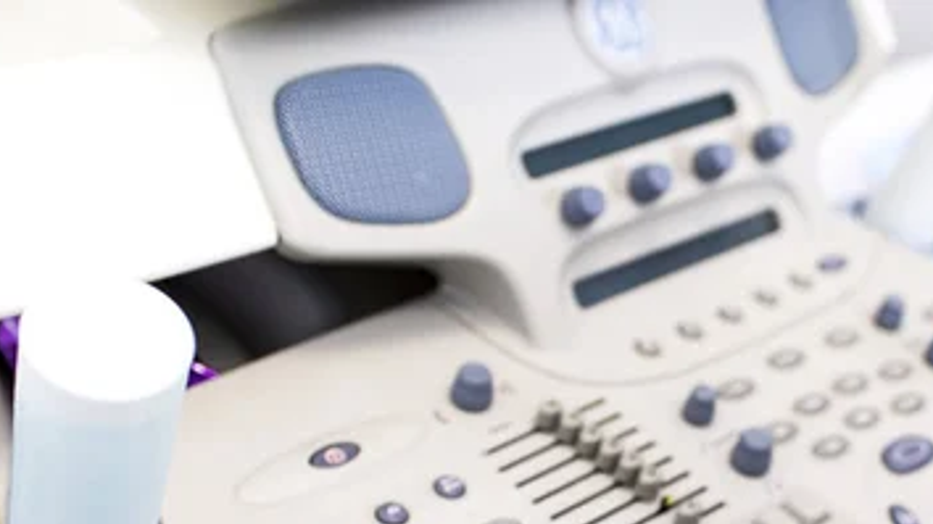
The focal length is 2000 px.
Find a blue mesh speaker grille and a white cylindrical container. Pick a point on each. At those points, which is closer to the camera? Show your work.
Blue mesh speaker grille: at (372, 146), depth ≈ 97.3 cm
White cylindrical container: at (90, 451), depth ≈ 75.7 cm
Depths: 75.7 < 97.3
Closer to the camera: white cylindrical container
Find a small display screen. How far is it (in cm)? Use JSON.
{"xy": [673, 259], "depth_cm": 110.7}
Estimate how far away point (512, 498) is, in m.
0.93
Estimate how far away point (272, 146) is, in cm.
94.3
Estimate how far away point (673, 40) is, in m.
1.09
